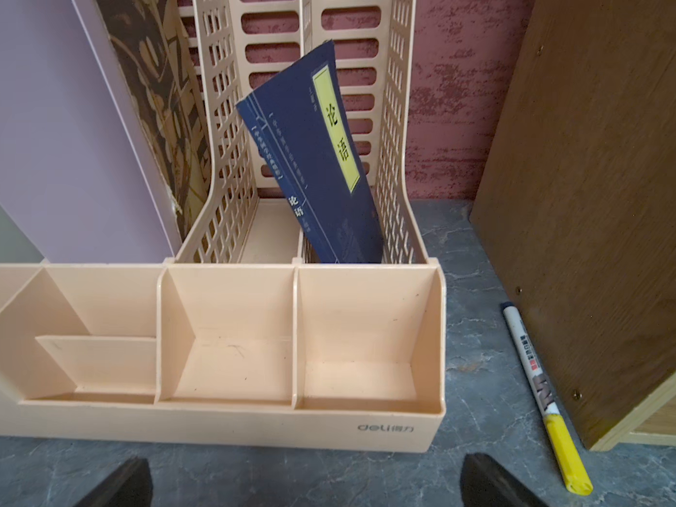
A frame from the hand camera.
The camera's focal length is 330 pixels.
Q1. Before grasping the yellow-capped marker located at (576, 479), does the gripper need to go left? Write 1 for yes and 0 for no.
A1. 0

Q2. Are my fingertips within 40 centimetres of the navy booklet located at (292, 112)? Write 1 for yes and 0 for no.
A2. 1

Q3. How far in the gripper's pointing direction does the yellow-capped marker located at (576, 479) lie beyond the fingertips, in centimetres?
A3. 5.5 centimetres

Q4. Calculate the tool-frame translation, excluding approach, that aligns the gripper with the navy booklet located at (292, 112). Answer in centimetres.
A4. 1.0 centimetres left, then 8.7 centimetres up

